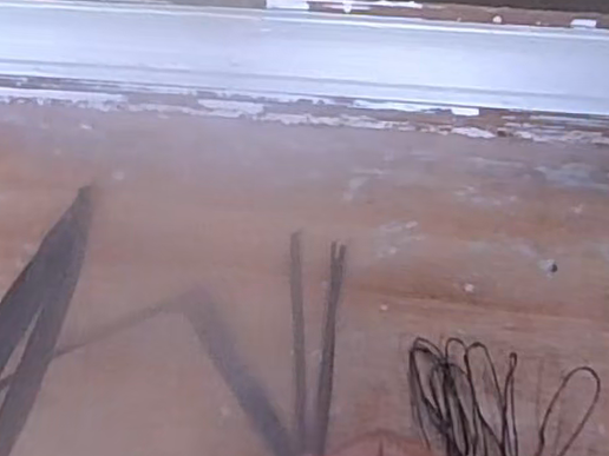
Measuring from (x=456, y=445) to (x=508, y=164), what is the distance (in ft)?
0.81

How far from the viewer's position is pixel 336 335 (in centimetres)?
60.3

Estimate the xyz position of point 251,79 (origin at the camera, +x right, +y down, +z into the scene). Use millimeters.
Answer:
(-46, -129, 649)

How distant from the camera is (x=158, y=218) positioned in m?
0.65

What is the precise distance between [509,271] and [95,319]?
0.34 metres

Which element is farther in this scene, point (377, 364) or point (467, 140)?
point (467, 140)

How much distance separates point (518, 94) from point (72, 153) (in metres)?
0.40

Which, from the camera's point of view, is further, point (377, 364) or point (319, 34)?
point (319, 34)

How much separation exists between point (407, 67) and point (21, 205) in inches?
13.98

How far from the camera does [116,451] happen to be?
57.2cm

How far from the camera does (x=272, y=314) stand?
613mm

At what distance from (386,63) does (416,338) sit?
23.0 cm

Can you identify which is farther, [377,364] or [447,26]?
[447,26]

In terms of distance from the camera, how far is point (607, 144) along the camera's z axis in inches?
26.72

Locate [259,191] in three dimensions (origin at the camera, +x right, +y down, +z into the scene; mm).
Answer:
(-40, -32, 660)

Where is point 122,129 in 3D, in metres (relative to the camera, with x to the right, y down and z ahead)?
(-0.169, -0.092, 0.694)

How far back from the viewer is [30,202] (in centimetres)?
66.0

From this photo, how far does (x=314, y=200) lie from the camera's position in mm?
651

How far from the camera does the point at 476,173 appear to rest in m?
0.67

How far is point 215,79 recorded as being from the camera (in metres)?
0.65

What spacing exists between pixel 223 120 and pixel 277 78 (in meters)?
0.07
